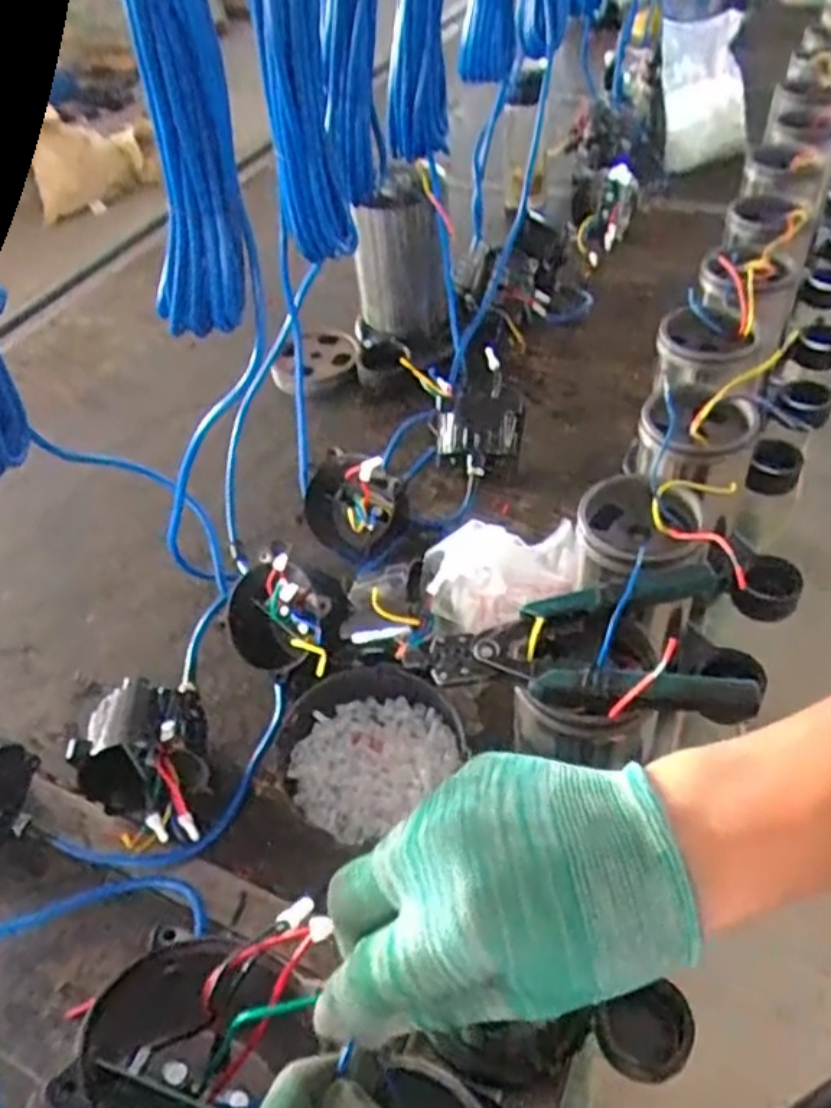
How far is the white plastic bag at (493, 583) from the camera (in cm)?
69.5
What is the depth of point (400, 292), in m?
0.90
